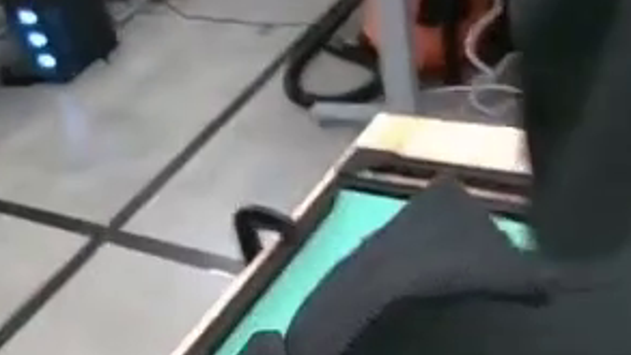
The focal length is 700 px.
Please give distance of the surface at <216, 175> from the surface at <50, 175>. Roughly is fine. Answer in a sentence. My estimate is 0.8 m.
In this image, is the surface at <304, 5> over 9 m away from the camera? No.
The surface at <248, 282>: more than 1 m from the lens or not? No.
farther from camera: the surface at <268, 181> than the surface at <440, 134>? Yes.
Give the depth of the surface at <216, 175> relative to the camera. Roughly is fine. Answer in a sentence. Its depth is about 2.6 m.
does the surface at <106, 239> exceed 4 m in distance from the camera No.
